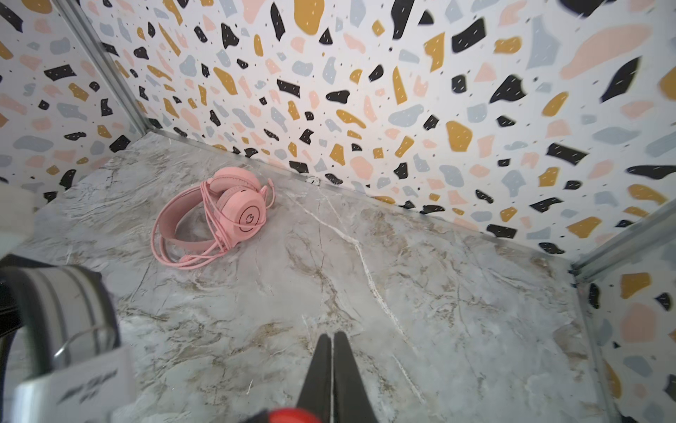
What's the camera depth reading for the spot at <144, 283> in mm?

439

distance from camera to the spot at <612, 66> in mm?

298

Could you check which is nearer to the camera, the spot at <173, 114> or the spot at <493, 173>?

spot at <493, 173>

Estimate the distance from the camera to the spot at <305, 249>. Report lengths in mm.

490

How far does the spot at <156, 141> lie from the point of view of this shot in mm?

693

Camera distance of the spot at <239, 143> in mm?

662

